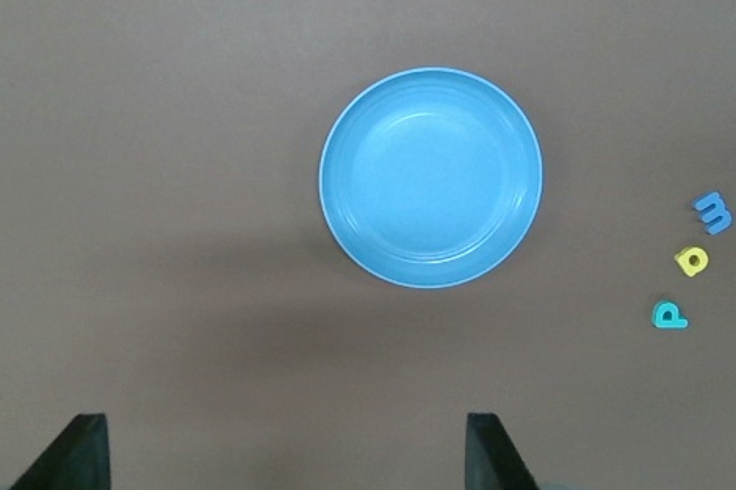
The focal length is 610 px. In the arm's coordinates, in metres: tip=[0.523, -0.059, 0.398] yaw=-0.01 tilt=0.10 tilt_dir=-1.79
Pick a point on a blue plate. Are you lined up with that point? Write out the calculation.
Blue plate: pixel (431, 176)
Where the gripper would land: (325, 187)
Error right in the picture ≈ 0.096 m
Error up in the picture ≈ 0.006 m
Picture right, in the arm's axes = (cos(yaw), sin(yaw)) = (cos(-0.01), sin(-0.01)) = (1.000, -0.010)
Picture up, in the arm's axes = (-sin(yaw), cos(yaw)) = (0.010, 1.000)
Move = error right * picture right + error up * picture up = 0.096 * (1.000, -0.010) + 0.006 * (0.010, 1.000) = (0.096, 0.005) m
New position = tip + move = (0.523, -0.059) + (0.096, 0.005) = (0.619, -0.054) m
Length of the move = sqrt(0.096^2 + 0.005^2) = 0.096 m
Lined up (within 0.02 m)? 0.096 >= 0.02, so no
